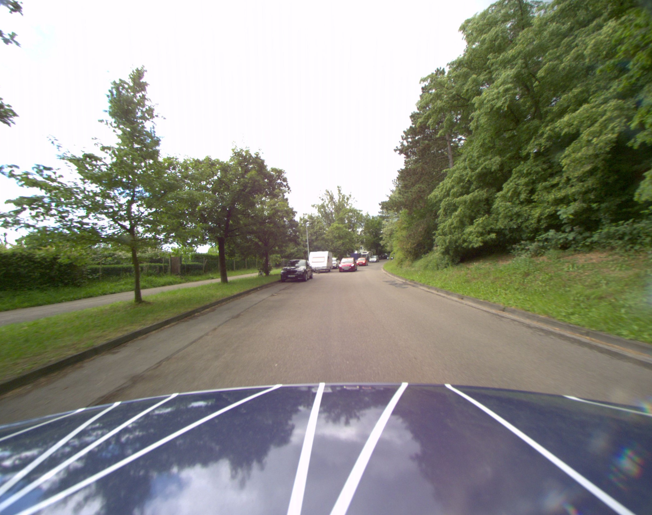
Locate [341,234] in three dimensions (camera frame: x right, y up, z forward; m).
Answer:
(3.40, 5.23, 56.64)

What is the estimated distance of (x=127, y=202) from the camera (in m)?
7.56

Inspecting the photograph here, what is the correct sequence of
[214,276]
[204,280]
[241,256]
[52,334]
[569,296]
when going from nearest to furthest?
[52,334], [569,296], [241,256], [204,280], [214,276]

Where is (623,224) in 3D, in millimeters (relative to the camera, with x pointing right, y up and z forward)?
(8906, 974, 7504)

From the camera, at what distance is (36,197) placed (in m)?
7.47

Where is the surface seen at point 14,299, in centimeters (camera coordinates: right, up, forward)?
(-1385, -186, 1061)

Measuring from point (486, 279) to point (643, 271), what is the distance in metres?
4.24

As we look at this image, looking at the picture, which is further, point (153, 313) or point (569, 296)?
point (153, 313)

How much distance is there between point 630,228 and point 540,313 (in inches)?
192

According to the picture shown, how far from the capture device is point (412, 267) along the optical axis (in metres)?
20.9

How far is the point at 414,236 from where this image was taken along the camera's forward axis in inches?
730

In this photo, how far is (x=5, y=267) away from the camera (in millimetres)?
10639

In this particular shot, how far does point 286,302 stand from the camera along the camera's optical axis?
9854 millimetres

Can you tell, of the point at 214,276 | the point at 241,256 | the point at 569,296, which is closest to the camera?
the point at 569,296

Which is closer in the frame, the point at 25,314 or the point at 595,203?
the point at 595,203

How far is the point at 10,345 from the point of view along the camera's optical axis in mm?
4628

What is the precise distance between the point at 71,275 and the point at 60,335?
439 inches

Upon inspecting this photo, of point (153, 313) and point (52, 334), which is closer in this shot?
point (52, 334)

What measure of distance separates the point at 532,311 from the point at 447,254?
6.97 m

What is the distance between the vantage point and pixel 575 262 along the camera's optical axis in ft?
27.5

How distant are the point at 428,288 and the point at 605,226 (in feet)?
20.4

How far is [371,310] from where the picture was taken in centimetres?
874

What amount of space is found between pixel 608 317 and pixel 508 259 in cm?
743
